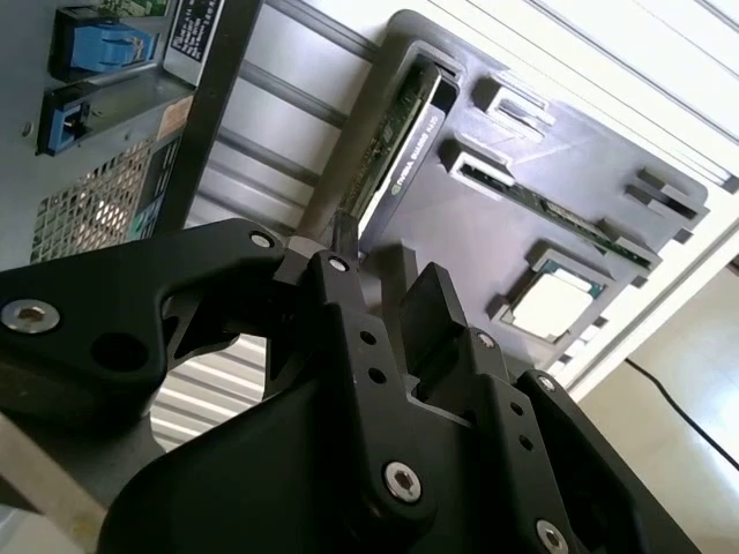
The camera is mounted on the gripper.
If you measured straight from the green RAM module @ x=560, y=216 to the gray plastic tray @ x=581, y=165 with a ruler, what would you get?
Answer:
3.3 cm.
